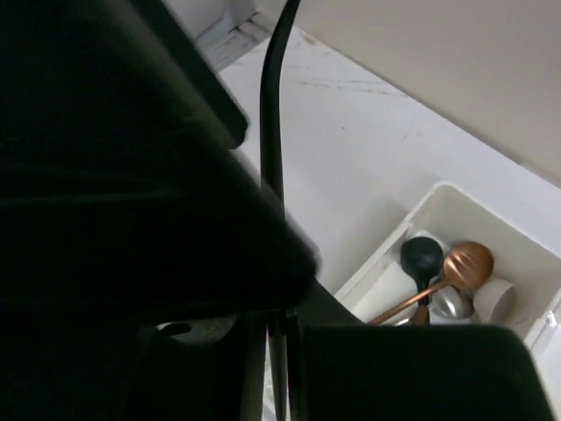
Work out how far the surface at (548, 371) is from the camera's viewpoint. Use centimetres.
36.3 cm
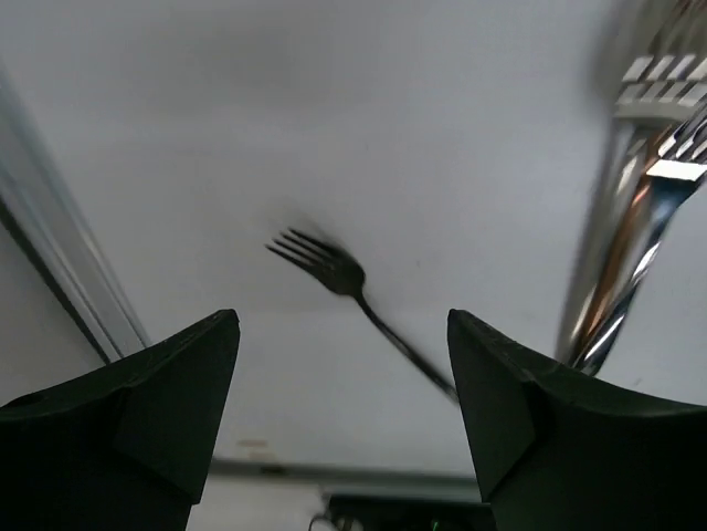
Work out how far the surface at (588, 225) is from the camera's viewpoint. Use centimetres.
21.1 cm
